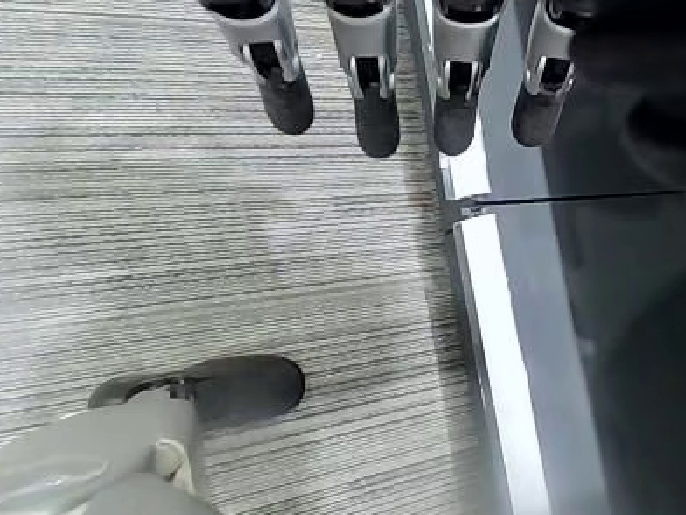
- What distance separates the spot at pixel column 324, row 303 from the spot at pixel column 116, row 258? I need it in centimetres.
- 19.9 centimetres.
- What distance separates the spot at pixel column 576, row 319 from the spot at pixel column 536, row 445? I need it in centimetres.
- 12.2 centimetres.
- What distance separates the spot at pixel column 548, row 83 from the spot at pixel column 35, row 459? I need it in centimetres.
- 26.4 centimetres.
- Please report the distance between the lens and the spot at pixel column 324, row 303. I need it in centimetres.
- 59.5 centimetres.
